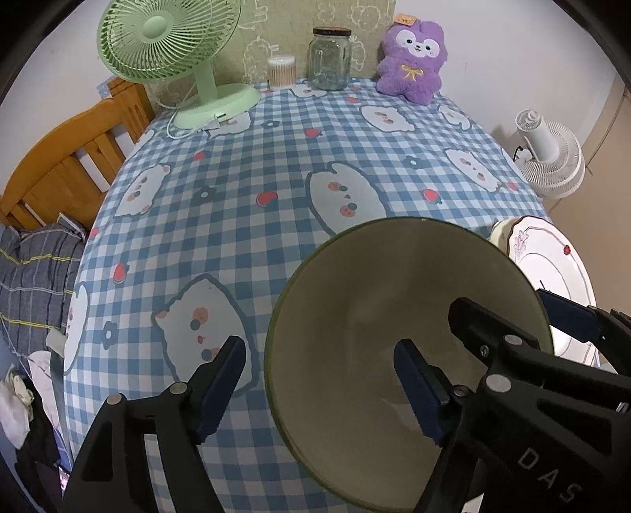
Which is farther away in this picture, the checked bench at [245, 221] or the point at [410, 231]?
The checked bench at [245, 221].
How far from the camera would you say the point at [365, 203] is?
23.9 cm.
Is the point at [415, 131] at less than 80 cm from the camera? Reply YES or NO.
YES.
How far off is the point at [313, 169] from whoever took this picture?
26.0 cm.
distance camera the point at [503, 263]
9.5 cm.
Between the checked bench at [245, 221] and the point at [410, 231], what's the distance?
16.6 cm.
